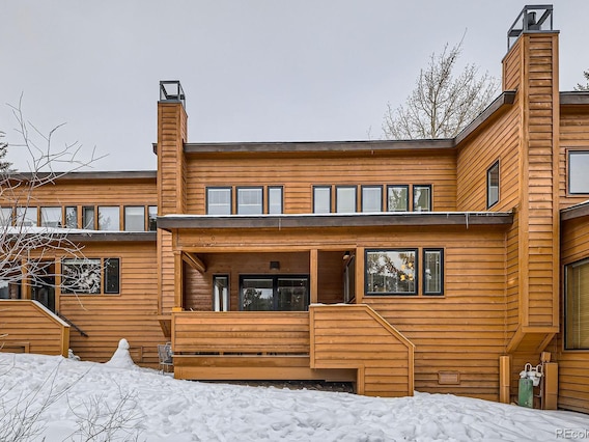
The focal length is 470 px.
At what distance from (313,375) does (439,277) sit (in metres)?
3.26

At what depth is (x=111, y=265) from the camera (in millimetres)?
12652

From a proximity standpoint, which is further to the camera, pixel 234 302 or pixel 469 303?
pixel 234 302

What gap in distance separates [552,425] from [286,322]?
187 inches

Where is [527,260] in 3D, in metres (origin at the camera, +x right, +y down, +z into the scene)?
(4.30, 0.74, 8.74)

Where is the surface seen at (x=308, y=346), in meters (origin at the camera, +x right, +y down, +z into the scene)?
(0.28, 2.48, 9.33)

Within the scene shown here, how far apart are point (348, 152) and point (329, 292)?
3.81 meters

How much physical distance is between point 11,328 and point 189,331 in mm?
4754

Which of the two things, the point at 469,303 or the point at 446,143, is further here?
the point at 446,143

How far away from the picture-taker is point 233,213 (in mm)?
12923

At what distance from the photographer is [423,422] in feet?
22.3

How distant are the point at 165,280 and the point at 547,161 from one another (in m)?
9.00

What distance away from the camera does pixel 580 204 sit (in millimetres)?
8232

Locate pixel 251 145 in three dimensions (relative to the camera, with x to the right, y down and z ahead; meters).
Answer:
(-1.17, -2.04, 12.77)

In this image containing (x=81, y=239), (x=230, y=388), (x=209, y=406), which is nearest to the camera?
(x=209, y=406)

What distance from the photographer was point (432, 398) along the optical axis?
8.77m

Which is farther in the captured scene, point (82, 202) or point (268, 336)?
point (82, 202)

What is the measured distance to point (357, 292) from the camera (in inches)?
384

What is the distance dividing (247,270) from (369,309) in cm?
453

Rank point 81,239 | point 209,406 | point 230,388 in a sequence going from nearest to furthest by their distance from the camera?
1. point 209,406
2. point 230,388
3. point 81,239

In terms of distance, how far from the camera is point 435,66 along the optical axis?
19.7m

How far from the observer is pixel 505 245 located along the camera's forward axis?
973cm

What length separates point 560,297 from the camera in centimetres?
883
